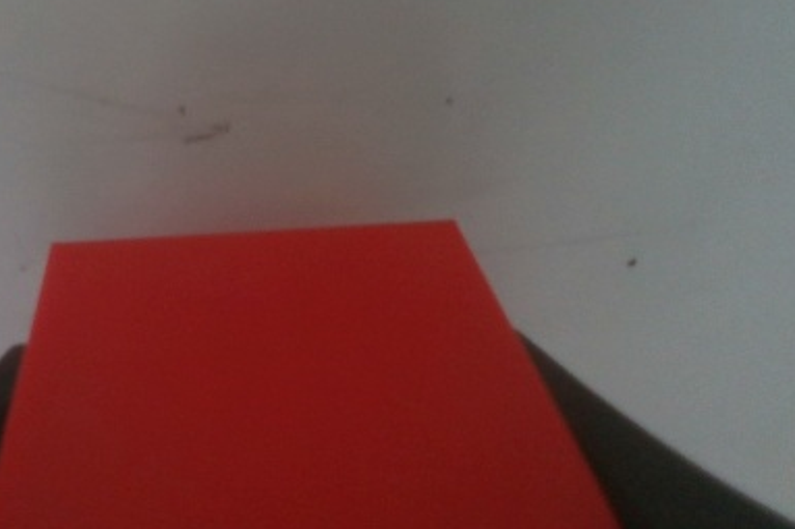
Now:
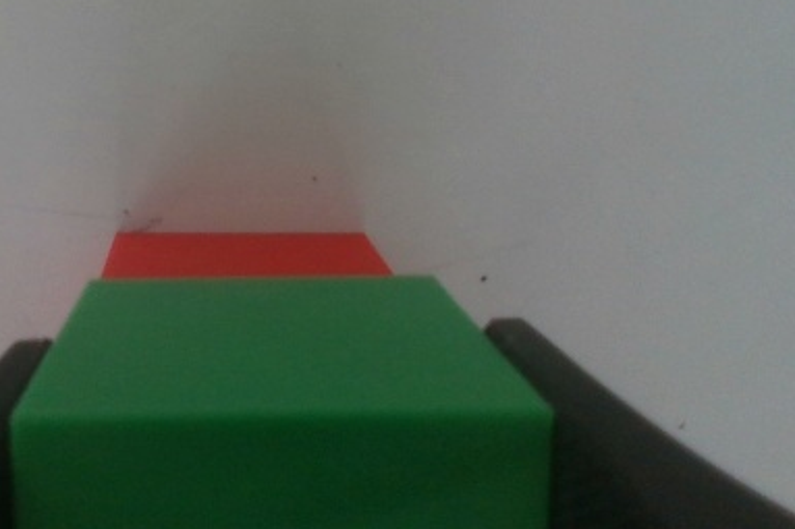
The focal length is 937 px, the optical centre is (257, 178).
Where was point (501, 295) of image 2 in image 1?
[649, 285]
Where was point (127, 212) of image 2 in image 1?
[183, 111]
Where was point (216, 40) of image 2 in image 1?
out of view
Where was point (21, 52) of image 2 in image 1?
out of view
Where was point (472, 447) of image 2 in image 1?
moved
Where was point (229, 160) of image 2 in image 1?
[340, 60]
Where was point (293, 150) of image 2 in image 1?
[430, 58]
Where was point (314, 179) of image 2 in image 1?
[449, 103]
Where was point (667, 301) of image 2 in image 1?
out of view
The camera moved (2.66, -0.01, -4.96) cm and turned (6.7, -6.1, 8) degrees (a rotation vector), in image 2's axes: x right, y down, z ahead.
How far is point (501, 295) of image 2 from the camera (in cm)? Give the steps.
Same point in image 1: (649, 285)
Lens distortion: small
Corrected for the turn = (649, 285) rotated by (-6.7, 6.1, -8) degrees = (800, 339)
Shift in x = 800 - 501 = 299 px
Pixels from centre = 800 - 257 = 543 px
Depth = (focal length * move right - pixels from centre * move ahead) / shift = (937 * 2.66 - 543 * (-4.96)) / 299 = (2492.42 - (-2693.28)) / 299 = 5185.7 / 299 = 17.3 cm
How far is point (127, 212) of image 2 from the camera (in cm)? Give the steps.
Same point in image 1: (183, 111)
Lens distortion: small
Corrected for the turn = (183, 111) rotated by (-6.7, 6.1, -8) degrees = (282, 224)
Shift in x = 282 - 127 = 155 px
Pixels from centre = 282 - 257 = 25 px
Depth = (focal length * move right - pixels from centre * move ahead) / shift = (937 * 2.66 - 25 * (-4.96)) / 155 = (2492.42 - (-124)) / 155 = 2616.42 / 155 = 16.9 cm
